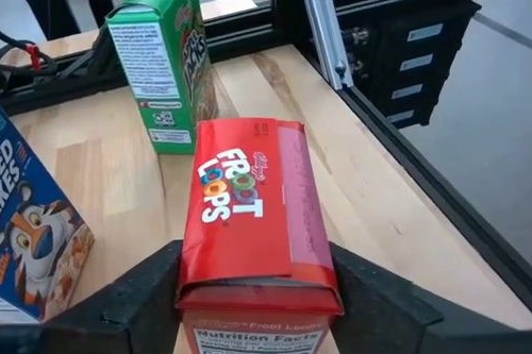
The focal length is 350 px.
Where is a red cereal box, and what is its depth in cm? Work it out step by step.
Location: (261, 306)
Edge pixels: (183, 250), (329, 250)
Apparent size = 329 − 183 = 146 px
Real size ≈ 3.8 cm
Depth = focal length × real size ÷ apparent size = 350 × 3.8 ÷ 146 = 9.1 cm
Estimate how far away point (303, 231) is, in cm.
9.0
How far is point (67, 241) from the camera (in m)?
0.224
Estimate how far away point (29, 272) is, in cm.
18.9
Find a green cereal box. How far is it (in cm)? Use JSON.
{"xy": [156, 28], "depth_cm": 21.7}
